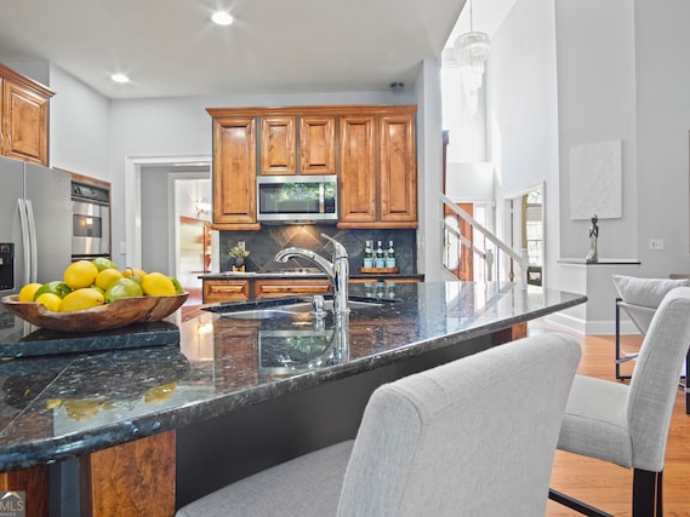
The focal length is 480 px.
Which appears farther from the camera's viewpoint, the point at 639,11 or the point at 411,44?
the point at 639,11

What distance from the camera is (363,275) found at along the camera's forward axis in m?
4.42

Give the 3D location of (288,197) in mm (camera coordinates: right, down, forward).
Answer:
(-528, -559, 4397)

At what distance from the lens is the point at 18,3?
312 centimetres

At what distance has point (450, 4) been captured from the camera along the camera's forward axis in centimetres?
321

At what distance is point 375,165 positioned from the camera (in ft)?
14.4

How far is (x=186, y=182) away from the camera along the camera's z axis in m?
7.13

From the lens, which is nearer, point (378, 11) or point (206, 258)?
point (378, 11)

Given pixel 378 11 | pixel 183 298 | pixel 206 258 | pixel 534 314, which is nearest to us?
pixel 183 298

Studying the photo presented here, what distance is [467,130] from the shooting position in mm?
9047

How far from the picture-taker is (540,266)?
7.27m

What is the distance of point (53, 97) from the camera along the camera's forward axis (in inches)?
161

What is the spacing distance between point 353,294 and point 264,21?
2.41 meters

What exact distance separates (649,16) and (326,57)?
12.8ft

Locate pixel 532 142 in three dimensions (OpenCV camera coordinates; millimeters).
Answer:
(2618, -1624, 6713)

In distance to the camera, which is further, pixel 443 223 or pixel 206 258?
pixel 206 258

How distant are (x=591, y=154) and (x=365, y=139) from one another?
295cm

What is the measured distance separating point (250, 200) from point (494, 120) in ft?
18.4

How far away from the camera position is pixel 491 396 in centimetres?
51

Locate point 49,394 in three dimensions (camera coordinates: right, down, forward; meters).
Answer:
(-0.40, 0.18, 0.64)

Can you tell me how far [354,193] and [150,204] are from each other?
3560mm

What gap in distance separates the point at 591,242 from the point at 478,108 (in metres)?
4.40

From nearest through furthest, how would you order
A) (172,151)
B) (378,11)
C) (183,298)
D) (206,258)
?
(183,298)
(378,11)
(172,151)
(206,258)
